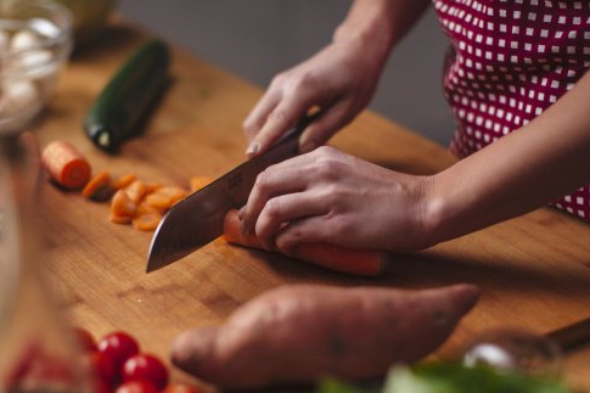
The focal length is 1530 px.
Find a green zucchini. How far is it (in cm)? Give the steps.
Location: (129, 96)
Opposite edges: (96, 145), (164, 43)
Size in pixels = √((164 − 96)² + (145 − 43)²) = 123 px
Real size ≈ 12.0 cm
Depth = focal length × real size ÷ size in pixels = 1530 × 12.0 ÷ 123 = 149.3 cm
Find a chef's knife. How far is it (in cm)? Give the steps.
Location: (214, 205)
Opposite edges: (146, 264), (315, 116)
Size in pixels = √((315 − 146)² + (264 − 116)²) = 225 px
Real size ≈ 17.8 cm
Depth = focal length × real size ÷ size in pixels = 1530 × 17.8 ÷ 225 = 121.0 cm
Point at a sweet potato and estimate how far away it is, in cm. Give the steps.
Location: (321, 333)
Opposite edges: (170, 358), (475, 302)
Size in pixels = √((475 − 170)² + (358 − 302)²) = 310 px
Real size ≈ 20.9 cm
Depth = focal length × real size ÷ size in pixels = 1530 × 20.9 ÷ 310 = 103.2 cm
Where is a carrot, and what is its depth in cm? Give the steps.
Location: (315, 251)
Opposite edges: (224, 229), (385, 268)
Size in pixels = √((385 − 224)² + (268 − 229)²) = 166 px
Real size ≈ 12.8 cm
Depth = focal length × real size ÷ size in pixels = 1530 × 12.8 ÷ 166 = 118.0 cm
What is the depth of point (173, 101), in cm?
154.7
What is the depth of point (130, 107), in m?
1.47
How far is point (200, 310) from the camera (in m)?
1.15
